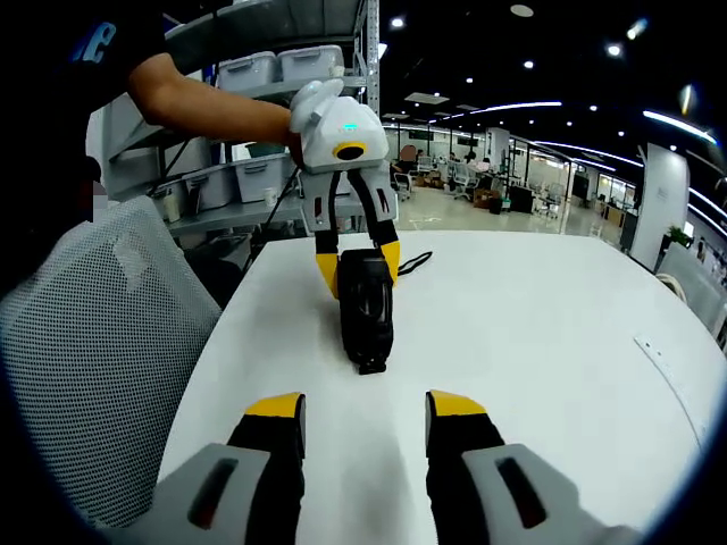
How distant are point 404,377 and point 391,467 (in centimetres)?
8.2

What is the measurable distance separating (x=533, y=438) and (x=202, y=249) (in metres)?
1.707

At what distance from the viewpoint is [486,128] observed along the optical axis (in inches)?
189.24

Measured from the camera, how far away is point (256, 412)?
80 millimetres

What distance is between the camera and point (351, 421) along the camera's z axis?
6.16 inches

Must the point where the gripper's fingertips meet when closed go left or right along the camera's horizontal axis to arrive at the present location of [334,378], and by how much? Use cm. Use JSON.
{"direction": "left", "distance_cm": 3.2}

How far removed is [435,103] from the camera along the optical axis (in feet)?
14.396

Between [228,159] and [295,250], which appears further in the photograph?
[228,159]

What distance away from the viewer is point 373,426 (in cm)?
15.3

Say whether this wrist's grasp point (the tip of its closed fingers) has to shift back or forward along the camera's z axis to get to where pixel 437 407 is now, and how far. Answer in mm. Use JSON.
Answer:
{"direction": "back", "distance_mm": 35}

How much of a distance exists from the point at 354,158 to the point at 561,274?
43.4cm

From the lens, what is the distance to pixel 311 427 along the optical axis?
0.150 metres

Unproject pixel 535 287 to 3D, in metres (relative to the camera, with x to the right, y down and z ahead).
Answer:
(0.267, 0.010, 0.315)

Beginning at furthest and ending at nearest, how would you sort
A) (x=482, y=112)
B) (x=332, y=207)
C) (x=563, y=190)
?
(x=482, y=112), (x=563, y=190), (x=332, y=207)

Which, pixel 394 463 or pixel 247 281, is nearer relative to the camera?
pixel 394 463

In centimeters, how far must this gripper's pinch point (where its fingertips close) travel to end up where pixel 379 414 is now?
5.4

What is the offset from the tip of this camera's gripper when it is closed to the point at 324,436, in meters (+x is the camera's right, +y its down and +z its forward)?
(-0.035, 0.050, 0.019)

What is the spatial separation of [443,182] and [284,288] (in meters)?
5.754

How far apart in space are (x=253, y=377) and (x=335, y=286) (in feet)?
0.387

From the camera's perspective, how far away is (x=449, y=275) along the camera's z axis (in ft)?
1.151

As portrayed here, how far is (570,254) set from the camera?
1.470 feet

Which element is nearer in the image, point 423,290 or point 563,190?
point 423,290

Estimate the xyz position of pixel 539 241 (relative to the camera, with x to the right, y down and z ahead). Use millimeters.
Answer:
(455, -106, 515)

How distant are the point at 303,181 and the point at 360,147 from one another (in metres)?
0.072

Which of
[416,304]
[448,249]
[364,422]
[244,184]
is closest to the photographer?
[364,422]

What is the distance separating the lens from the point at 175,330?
0.204 meters

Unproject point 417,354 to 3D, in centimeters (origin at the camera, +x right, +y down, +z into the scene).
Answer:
(4.7, 6.9, 21.6)
